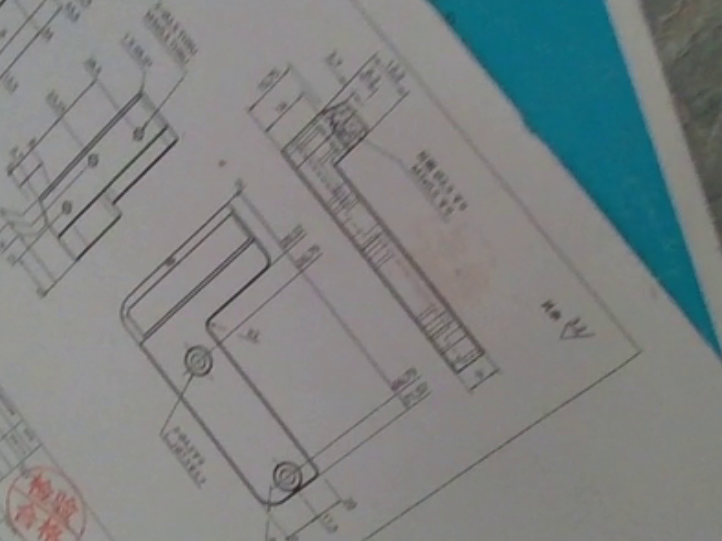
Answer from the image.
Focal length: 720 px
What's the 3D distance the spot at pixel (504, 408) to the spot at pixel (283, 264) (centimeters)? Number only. 6.0
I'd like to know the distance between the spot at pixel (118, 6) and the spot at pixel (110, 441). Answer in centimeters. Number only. 11.0
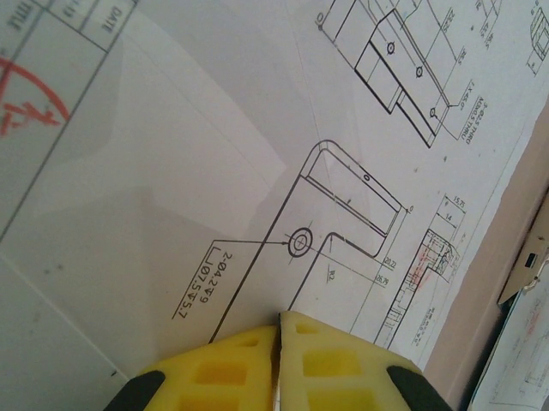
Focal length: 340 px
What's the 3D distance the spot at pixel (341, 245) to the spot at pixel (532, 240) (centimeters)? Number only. 14.7
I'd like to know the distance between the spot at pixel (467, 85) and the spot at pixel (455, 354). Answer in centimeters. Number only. 12.7
